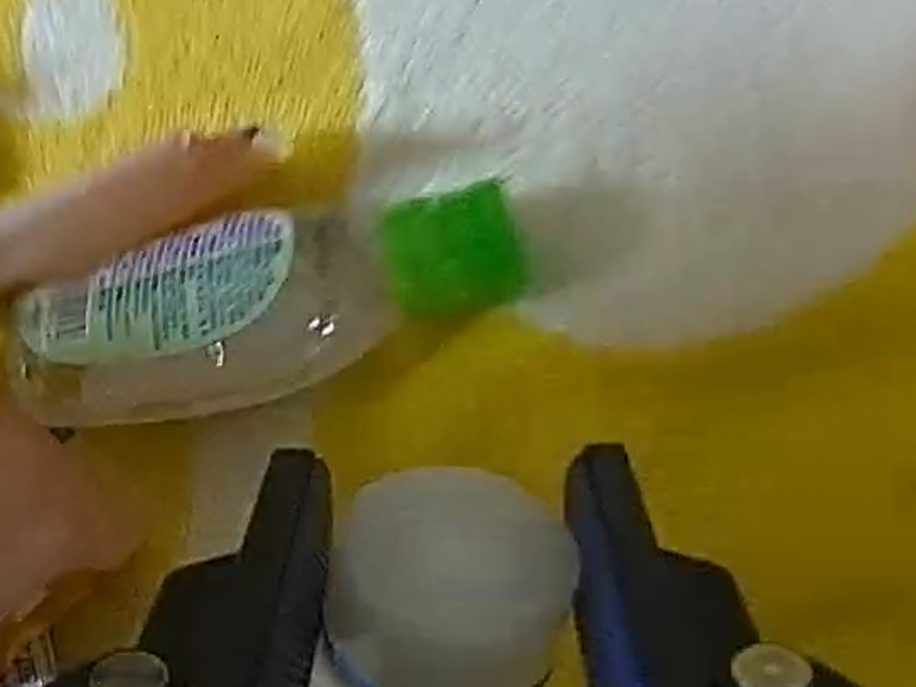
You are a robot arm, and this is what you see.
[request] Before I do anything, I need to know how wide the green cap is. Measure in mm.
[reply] about 23 mm
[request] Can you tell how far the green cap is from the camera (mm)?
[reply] about 174 mm
